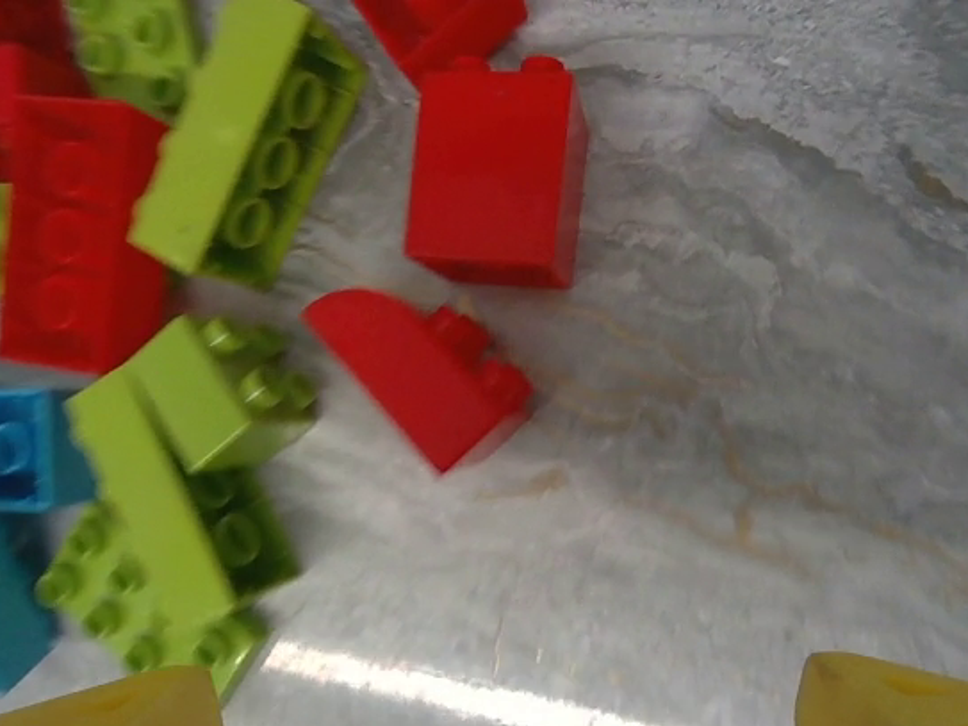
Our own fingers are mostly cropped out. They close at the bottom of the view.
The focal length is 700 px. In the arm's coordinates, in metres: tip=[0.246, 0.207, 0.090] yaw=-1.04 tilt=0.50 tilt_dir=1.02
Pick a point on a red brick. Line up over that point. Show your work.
Red brick: at (498, 170)
Spot straight below the gripper: (588, 571)
Error right in the picture ≈ -0.011 m
Error up in the picture ≈ 0.088 m
Picture right, in the arm's axes = (cos(yaw), sin(yaw)) = (cos(-1.04), sin(-1.04)) = (0.506, -0.862)
Picture up, in the arm's axes = (-sin(yaw), cos(yaw)) = (0.862, 0.506)
Move = error right × picture right + error up × picture up = -0.011 × (0.506, -0.862) + 0.088 × (0.862, 0.506) = (0.070, 0.054) m
Goal = tip + move = (0.246, 0.207) + (0.070, 0.054) = (0.316, 0.261) m
Length of the move = √(0.070² + 0.054²) = 0.088 m
Already lined up (within 0.02 m)? 0.088 ≥ 0.02, so no
